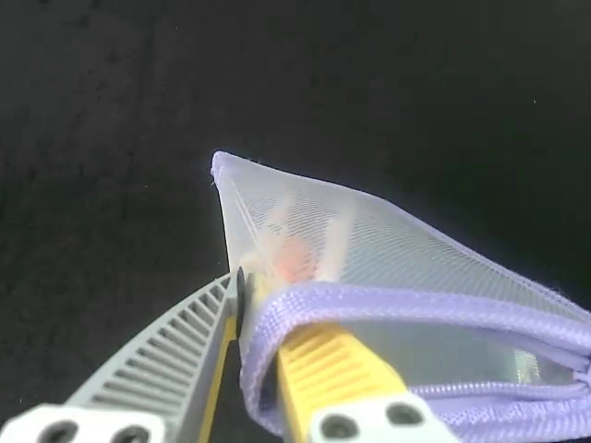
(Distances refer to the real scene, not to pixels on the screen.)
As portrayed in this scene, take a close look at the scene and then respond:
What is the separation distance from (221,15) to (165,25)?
5.5cm

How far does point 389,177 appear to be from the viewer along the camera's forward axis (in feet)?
1.29

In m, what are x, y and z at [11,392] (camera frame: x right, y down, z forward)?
(-0.194, 0.116, 0.283)

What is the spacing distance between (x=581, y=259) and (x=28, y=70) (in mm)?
538

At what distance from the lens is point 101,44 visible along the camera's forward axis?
1.257ft

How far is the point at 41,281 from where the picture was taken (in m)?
0.31

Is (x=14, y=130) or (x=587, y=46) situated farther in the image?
(x=587, y=46)

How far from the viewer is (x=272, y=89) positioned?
15.79 inches

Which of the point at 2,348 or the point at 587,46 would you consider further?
the point at 587,46

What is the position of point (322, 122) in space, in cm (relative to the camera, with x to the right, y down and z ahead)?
(2.6, -9.6, 40.0)

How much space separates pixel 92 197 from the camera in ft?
1.11

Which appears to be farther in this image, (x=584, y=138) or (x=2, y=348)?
(x=584, y=138)

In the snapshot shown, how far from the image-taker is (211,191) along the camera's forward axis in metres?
0.36

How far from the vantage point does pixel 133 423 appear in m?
0.07

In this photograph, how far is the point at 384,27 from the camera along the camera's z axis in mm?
447

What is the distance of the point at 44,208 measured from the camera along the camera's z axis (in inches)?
12.98

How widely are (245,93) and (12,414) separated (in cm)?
31.1

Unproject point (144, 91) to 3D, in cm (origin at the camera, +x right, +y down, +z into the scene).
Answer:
(-13.6, -11.8, 37.6)

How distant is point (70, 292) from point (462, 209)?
0.34 meters

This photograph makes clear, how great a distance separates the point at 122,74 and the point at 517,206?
1.291 feet

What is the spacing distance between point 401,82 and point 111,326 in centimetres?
35.2
